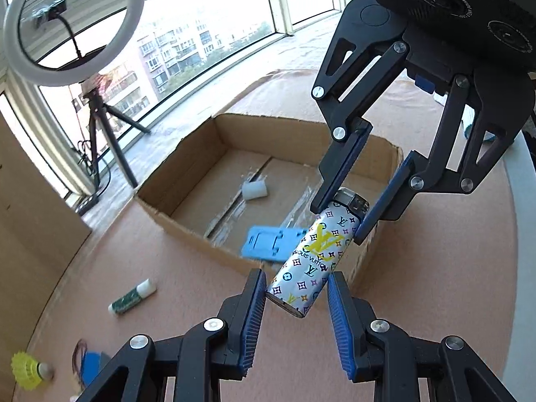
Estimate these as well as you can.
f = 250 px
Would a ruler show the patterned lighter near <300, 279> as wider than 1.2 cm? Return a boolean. True
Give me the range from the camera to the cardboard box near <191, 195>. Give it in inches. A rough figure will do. Roughly 13 in.
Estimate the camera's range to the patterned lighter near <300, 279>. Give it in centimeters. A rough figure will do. About 12 cm.
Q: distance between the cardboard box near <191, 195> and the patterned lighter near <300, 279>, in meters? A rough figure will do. Close to 0.25 m.
